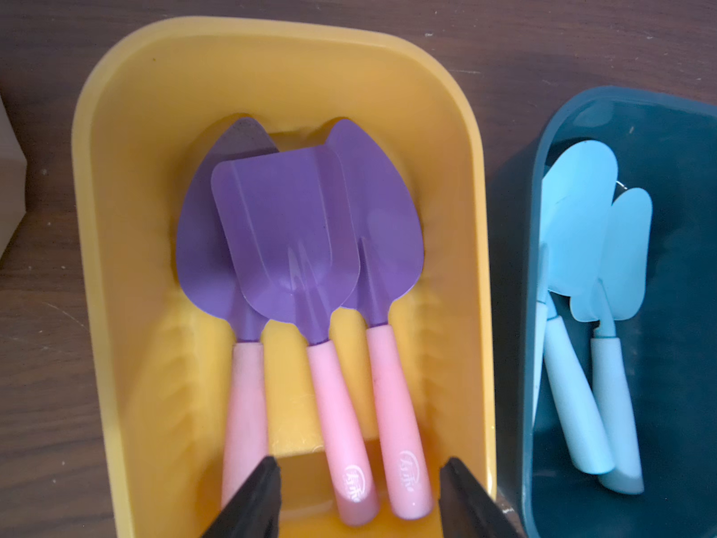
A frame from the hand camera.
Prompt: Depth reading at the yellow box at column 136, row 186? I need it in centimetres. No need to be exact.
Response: The distance between the camera and the yellow box at column 136, row 186 comes out to 13 cm.

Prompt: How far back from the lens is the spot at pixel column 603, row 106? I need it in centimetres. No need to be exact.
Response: From where the picture was taken, the spot at pixel column 603, row 106 is about 16 cm away.

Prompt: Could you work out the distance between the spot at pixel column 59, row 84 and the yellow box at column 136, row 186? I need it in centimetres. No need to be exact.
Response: The real-world distance between the spot at pixel column 59, row 84 and the yellow box at column 136, row 186 is approximately 9 cm.

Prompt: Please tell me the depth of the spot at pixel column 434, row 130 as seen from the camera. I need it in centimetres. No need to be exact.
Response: By my estimate, the spot at pixel column 434, row 130 is 15 cm from the camera.

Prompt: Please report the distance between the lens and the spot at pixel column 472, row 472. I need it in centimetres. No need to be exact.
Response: The camera sees the spot at pixel column 472, row 472 at a depth of 15 cm.

